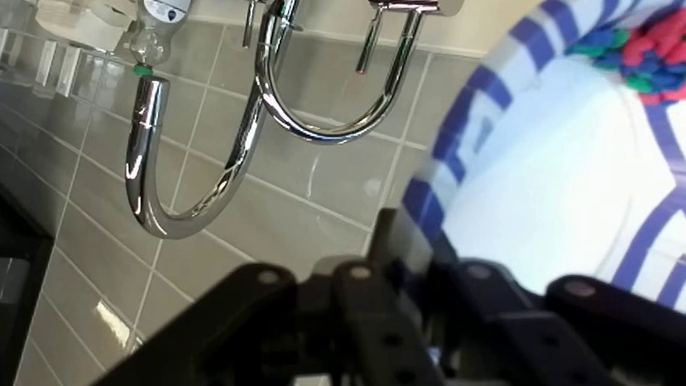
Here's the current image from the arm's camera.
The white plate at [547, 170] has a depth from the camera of 19.3 cm.
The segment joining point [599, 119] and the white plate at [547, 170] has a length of 2.2 cm.
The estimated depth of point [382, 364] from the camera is 9.2 cm.
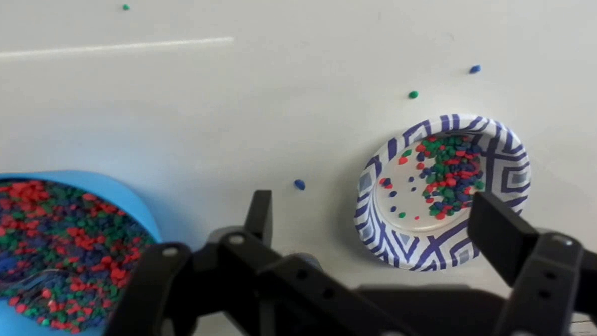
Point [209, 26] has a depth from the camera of 26.3 cm.
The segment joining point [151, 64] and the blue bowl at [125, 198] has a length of 10.0 cm.
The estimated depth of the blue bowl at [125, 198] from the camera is 27.2 cm.
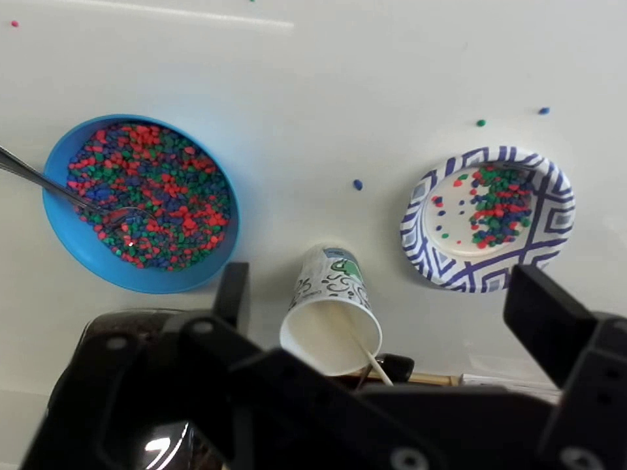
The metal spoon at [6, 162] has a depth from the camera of 37.8 cm.
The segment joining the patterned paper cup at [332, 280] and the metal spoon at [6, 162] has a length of 28.9 cm.
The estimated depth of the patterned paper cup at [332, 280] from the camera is 42.4 cm.
